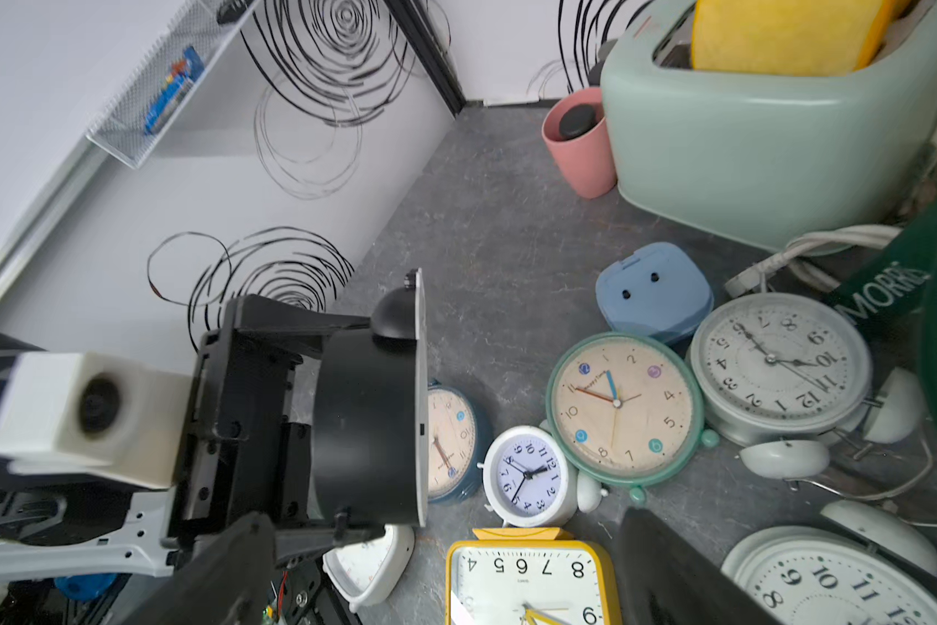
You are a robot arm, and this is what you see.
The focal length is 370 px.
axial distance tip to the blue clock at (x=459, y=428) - 10 inches
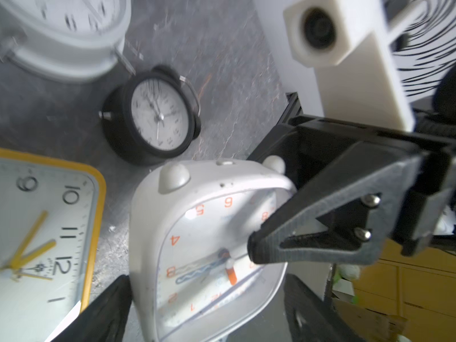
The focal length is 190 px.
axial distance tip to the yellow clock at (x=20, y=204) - 2 inches
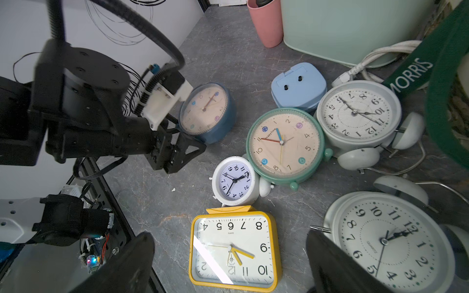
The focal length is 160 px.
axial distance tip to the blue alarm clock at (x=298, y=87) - 10 inches
